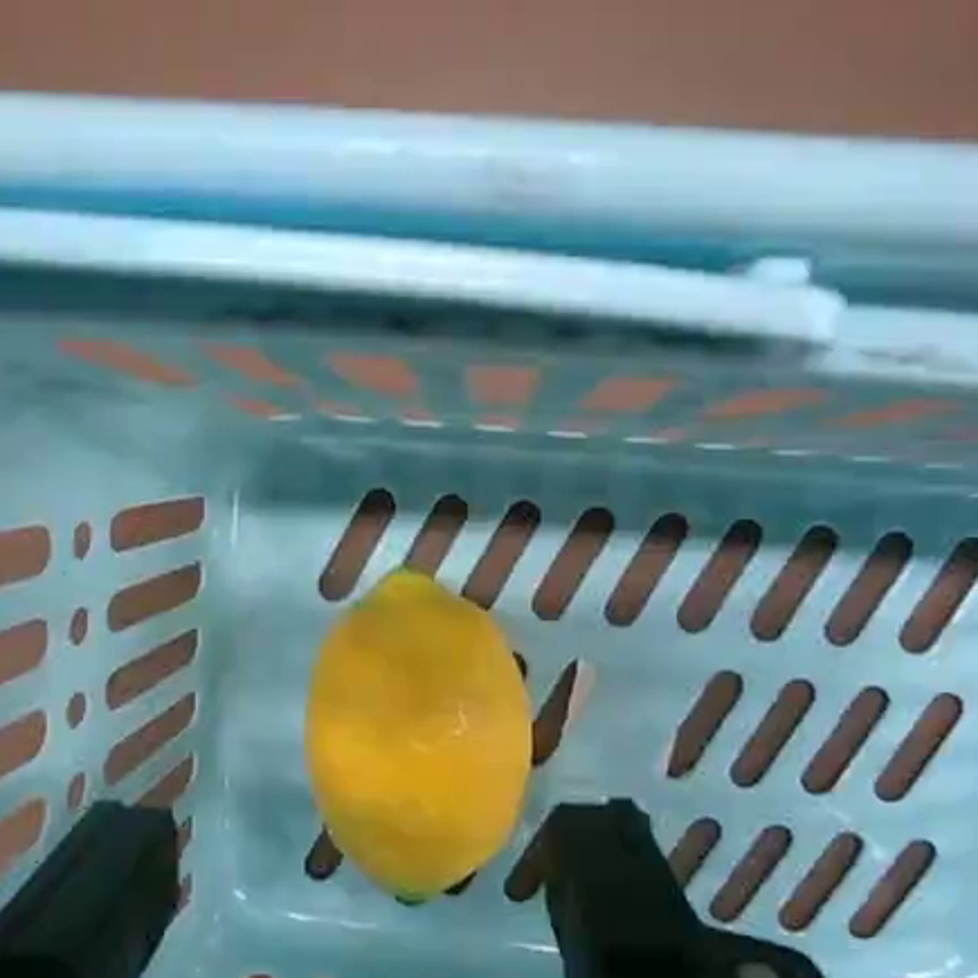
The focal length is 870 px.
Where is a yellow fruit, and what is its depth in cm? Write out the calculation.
Location: (419, 709)
Edges: (418, 574), (418, 898)
Size in pixels = 898 − 574 = 324 px
Actual size ≈ 8.5 cm
Depth = focal length × actual size ÷ size in pixels = 870 × 8.5 ÷ 324 = 22.8 cm
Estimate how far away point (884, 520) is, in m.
0.253
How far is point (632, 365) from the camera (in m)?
0.101
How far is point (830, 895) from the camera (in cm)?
27.0
